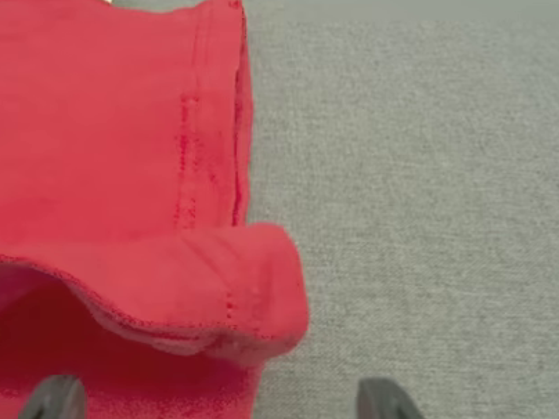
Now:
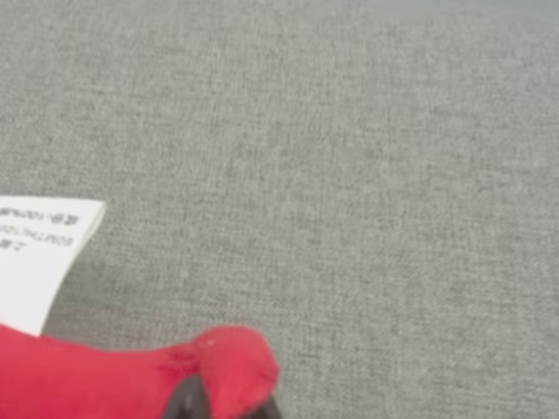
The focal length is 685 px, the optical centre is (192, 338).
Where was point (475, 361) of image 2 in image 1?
[301, 86]
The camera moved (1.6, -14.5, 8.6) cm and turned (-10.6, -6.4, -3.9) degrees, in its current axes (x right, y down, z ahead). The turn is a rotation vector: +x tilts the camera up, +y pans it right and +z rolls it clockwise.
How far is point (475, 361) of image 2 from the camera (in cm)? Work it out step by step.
In image 1: (301, 86)
Lens distortion: small
Without the rotation = (301, 86) rotated by (10.6, 6.4, 3.9) degrees = (419, -68)
Shift in y = -68 - 361 = -429 px
Pixels from centre = -68 - 338 = -406 px
Depth = (focal length × move down - pixels from centre × move ahead) / shift = (685 × (-14.5) - (-406) × 8.6) / (-429) = (-9932.5 - (-3491.6)) / (-429) = -6440.9 / (-429) = 15.0 cm
